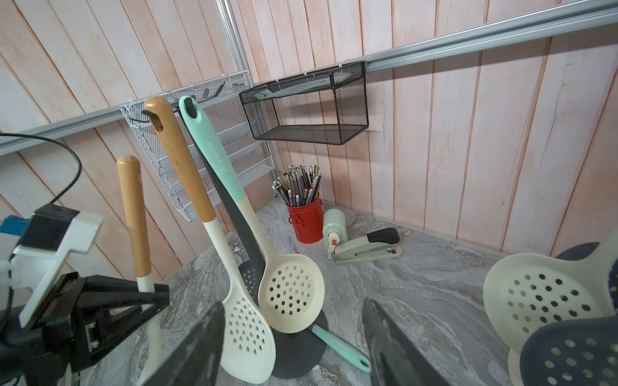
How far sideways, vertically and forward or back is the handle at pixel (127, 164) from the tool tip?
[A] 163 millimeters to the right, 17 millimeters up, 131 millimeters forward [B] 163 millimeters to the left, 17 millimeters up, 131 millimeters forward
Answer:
[B] 163 millimeters to the left, 17 millimeters up, 131 millimeters forward
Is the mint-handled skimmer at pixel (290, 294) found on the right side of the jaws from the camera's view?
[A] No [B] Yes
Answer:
[A] No
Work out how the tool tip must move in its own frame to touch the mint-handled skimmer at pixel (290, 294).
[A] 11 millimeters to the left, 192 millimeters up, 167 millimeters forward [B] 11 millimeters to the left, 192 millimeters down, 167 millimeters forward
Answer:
[B] 11 millimeters to the left, 192 millimeters down, 167 millimeters forward
